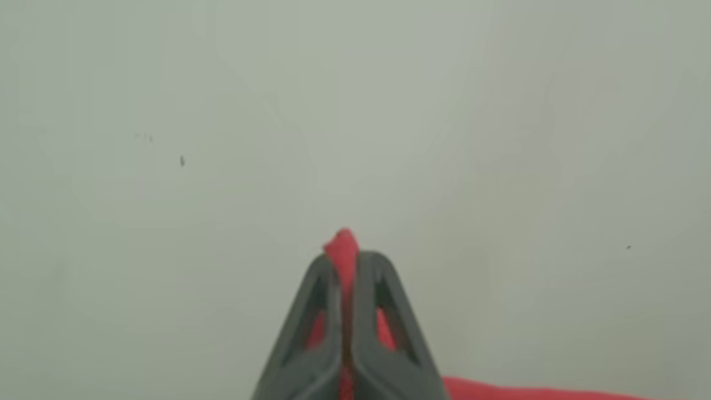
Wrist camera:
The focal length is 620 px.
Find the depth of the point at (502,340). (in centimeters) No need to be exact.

69 cm.

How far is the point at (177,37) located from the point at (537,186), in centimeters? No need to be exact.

37 cm.

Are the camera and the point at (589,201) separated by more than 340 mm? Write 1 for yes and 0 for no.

1

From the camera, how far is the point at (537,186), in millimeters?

627 mm.

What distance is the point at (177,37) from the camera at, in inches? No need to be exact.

18 in.

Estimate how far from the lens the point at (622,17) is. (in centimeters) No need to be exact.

59 cm.

